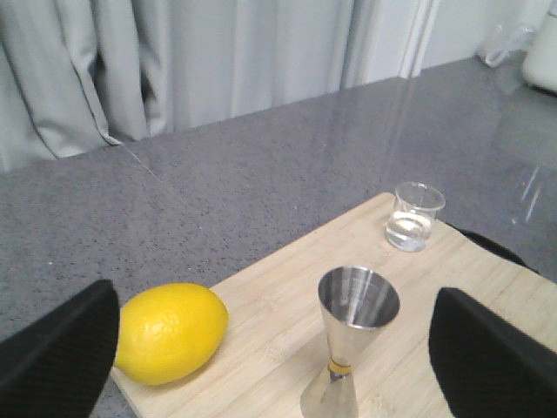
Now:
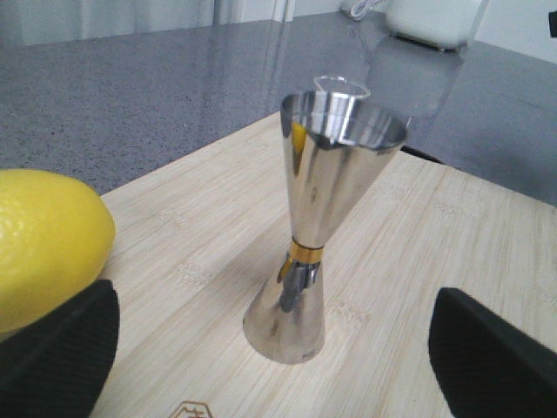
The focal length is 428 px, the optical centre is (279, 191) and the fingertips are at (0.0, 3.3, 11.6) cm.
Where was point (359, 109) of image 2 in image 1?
[371, 291]
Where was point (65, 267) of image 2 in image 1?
[196, 349]
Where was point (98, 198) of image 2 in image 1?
[219, 300]
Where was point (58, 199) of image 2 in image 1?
[193, 309]
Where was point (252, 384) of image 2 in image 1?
out of view
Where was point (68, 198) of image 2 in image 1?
[201, 307]
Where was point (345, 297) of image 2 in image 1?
[381, 389]
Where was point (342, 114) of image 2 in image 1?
[358, 297]
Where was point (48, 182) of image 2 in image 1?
[188, 296]
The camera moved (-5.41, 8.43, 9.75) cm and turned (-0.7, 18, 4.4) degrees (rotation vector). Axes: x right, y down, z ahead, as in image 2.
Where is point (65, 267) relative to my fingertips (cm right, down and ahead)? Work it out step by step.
Match in image 1: (196, 349)
Lens distortion: small
With the camera's turn undone = (196, 349) rotated by (0.7, -18, -4.4) degrees = (57, 373)
Shift in y = 373 - 267 = 106 px
Pixels from centre = 373 - 191 = 182 px
Depth = (focal length * move down - pixels from centre * move ahead) / shift = (428 * 8.43 - 182 * 9.75) / 106 = (3608.04 - 1774.5) / 106 = 1833.54 / 106 = 17.3 cm
Right of the camera = (x - centre x) * depth / focal length = (65 - 279) * 17.3 / 428 = -8.7 cm
Down from the camera = (y - centre y) * depth / focal length = (267 - 191) * 17.3 / 428 = 3.1 cm
From the fingertips = (right, down, depth) - fingertips = (-8.7, 3.1, 17.3) - (0.0, 3.3, 11.6) = (-8.7, -0.2, 5.7) cm
Would closing now pinch that exact spot? no
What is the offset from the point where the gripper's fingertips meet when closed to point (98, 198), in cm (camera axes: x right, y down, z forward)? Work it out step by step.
Match in image 1: (219, 300)
Lens distortion: small
With the camera's turn undone = (219, 300) rotated by (0.7, -18, -4.4) degrees = (81, 315)
Shift in y = 315 - 198 = 117 px
Pixels from centre = 315 - 191 = 124 px
Depth = (focal length * move down - pixels from centre * move ahead) / shift = (428 * 8.43 - 124 * 9.75) / 117 = (3608.04 - 1209) / 117 = 2399.04 / 117 = 20.5 cm
Right of the camera = (x - centre x) * depth / focal length = (98 - 279) * 20.5 / 428 = -8.7 cm
Down from the camera = (y - centre y) * depth / focal length = (198 - 191) * 20.5 / 428 = 0.3 cm
From the fingertips = (right, down, depth) - fingertips = (-8.7, 0.3, 20.5) - (0.0, 3.3, 11.6) = (-8.7, -3.0, 8.9) cm
Would closing now pinch that exact spot? no
